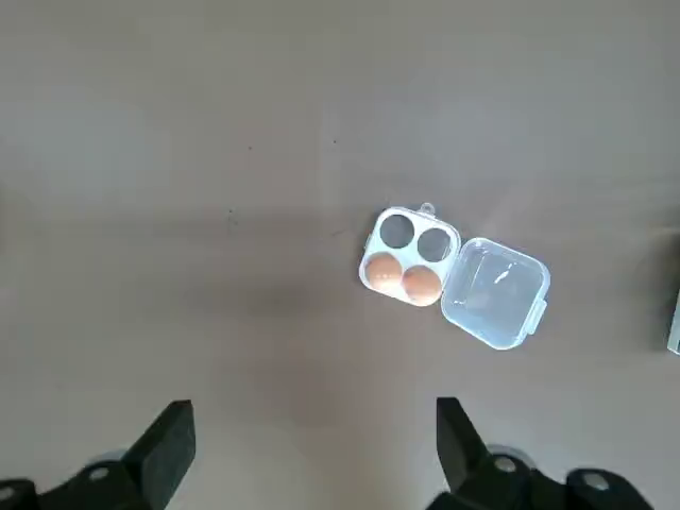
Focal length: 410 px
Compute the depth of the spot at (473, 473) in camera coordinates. 10.3 cm
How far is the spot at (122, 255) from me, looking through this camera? 53.8 cm
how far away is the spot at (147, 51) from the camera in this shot 49.0 cm
